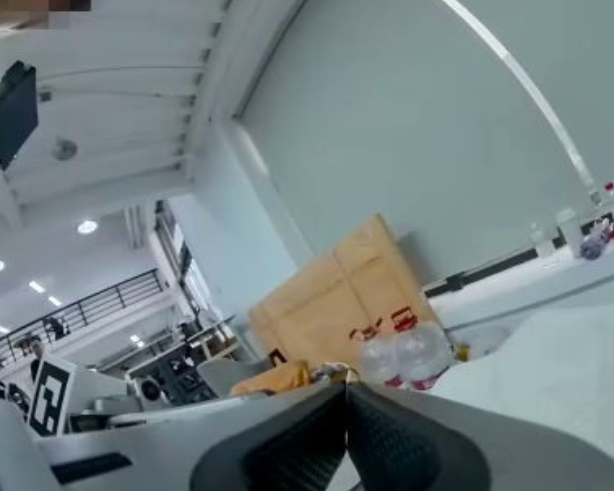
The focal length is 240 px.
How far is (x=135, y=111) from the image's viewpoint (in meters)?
2.095

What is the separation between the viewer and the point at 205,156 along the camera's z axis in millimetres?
2793

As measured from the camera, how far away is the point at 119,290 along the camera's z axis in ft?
23.473

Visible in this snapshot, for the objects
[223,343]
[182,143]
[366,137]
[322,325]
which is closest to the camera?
[366,137]

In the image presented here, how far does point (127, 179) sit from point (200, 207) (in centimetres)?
101.7

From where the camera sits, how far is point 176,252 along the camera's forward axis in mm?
6679

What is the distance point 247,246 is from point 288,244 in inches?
26.30

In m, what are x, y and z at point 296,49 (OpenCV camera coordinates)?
(-0.127, -1.554, 1.688)

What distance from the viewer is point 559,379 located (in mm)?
287

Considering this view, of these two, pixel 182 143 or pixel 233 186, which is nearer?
pixel 233 186

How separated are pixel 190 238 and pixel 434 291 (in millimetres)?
3811

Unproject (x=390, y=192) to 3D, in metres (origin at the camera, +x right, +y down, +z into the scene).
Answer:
(0.530, -0.345, 1.495)

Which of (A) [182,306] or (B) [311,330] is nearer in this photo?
(B) [311,330]

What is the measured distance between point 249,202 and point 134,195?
171.3 cm

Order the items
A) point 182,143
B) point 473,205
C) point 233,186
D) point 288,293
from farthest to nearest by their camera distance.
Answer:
point 182,143, point 233,186, point 288,293, point 473,205

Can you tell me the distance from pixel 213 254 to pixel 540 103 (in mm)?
3678

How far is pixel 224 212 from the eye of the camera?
9.130 ft

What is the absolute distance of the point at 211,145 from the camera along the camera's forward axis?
8.513ft

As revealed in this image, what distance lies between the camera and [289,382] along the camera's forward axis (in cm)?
85.2

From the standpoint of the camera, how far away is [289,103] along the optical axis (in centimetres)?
190.0

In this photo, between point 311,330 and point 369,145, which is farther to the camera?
point 311,330

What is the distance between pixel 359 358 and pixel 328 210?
1133 millimetres

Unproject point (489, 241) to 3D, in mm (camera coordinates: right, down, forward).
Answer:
(993, -34, 1118)
